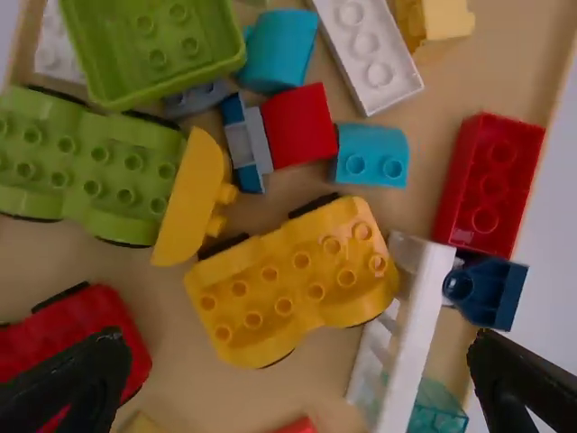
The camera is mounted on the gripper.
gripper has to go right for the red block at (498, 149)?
Yes

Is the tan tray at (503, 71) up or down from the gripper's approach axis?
Up

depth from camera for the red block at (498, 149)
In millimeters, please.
~166 millimeters

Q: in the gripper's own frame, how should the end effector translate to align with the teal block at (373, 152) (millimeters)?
34 millimeters right and 30 millimeters up

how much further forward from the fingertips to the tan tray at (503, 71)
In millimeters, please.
~130 millimeters

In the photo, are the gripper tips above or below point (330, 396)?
Above

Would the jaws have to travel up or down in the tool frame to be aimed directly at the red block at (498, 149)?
Up

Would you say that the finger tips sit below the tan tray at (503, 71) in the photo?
Yes

